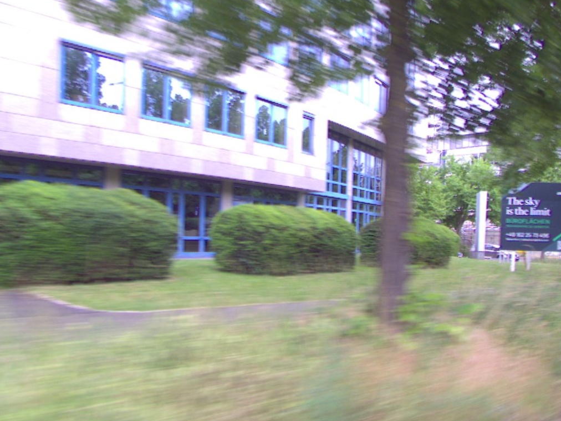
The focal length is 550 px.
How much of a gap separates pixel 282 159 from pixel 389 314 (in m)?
20.0

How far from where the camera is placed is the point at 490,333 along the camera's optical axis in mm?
5679

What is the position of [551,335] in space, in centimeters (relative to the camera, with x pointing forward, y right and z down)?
(534, 256, 115)

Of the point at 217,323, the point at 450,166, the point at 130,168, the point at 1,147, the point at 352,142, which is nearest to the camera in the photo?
the point at 217,323

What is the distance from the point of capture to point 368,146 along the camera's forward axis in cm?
3554

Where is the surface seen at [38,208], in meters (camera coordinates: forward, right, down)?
(10.82, -4.89, -0.05)

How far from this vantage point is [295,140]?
25575 millimetres

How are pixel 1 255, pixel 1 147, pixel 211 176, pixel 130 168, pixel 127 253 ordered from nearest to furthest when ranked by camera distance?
1. pixel 1 255
2. pixel 127 253
3. pixel 1 147
4. pixel 130 168
5. pixel 211 176

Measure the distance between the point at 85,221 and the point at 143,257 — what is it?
66.1 inches

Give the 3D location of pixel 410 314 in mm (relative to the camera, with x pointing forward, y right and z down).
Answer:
(4860, 1132, 881)

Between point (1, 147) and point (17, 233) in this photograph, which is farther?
point (1, 147)

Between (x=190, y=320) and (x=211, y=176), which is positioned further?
(x=211, y=176)

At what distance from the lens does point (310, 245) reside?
16899mm

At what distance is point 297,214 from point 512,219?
13.0 metres

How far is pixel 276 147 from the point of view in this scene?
2443 cm

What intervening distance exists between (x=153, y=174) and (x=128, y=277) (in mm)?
8533

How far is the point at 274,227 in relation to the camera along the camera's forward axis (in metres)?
15.6

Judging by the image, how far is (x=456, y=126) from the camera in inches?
279

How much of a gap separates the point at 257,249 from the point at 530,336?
1004 cm

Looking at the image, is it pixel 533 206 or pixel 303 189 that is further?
pixel 303 189

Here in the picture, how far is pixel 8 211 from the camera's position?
10.6 metres

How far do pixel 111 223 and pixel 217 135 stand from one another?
33.9 feet

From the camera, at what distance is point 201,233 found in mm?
22360
